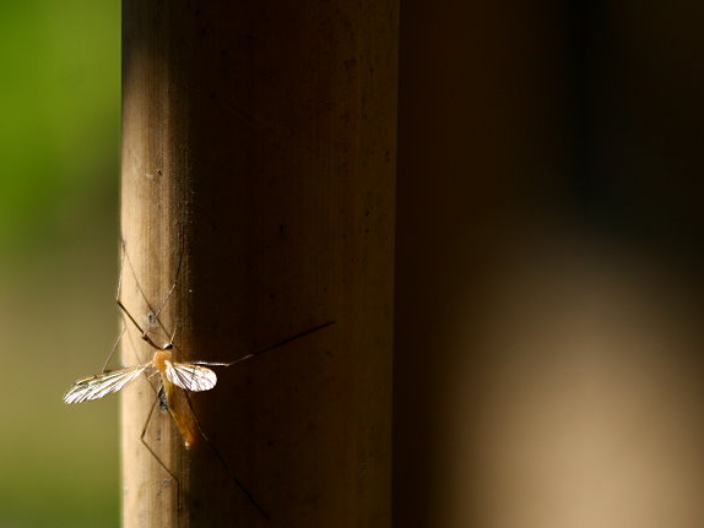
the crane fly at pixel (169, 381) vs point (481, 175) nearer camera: the crane fly at pixel (169, 381)
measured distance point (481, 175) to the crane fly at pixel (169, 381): 89 mm
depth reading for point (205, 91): 170 mm
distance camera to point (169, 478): 182 mm
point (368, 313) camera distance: 182 mm
